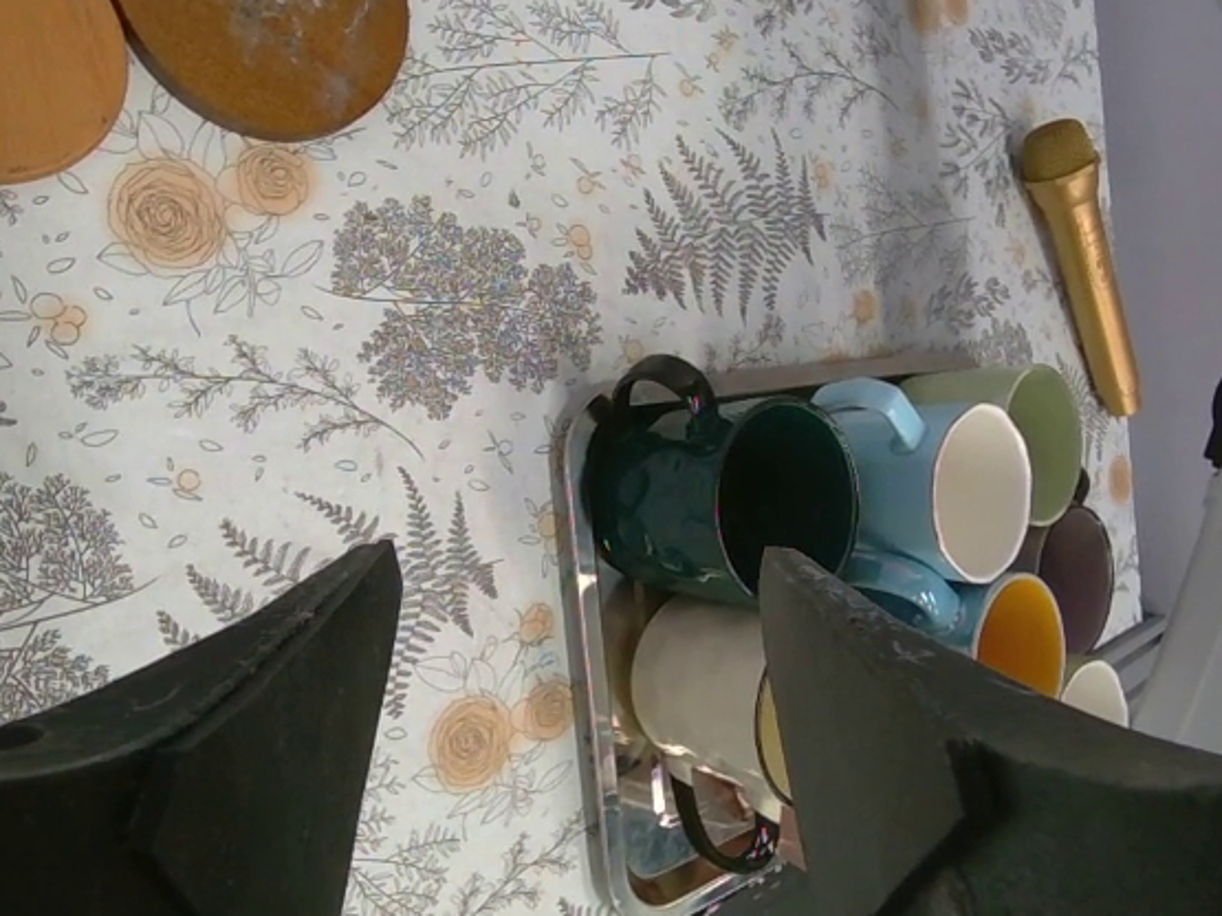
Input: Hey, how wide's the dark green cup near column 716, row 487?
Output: ~122 mm.
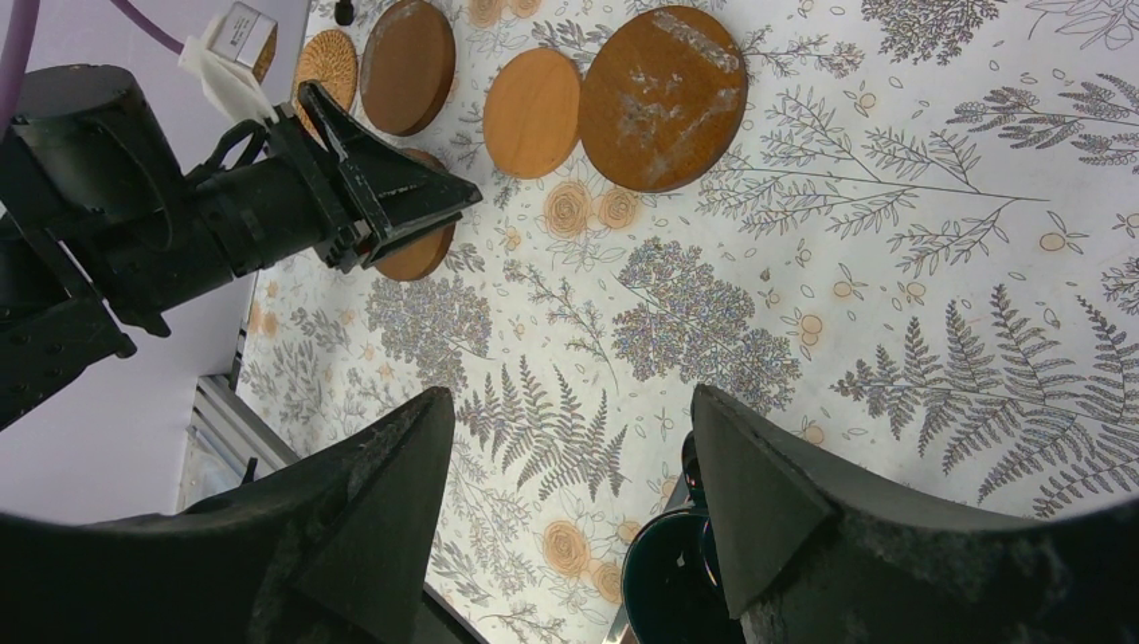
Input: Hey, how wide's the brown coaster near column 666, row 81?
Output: ~107 mm.
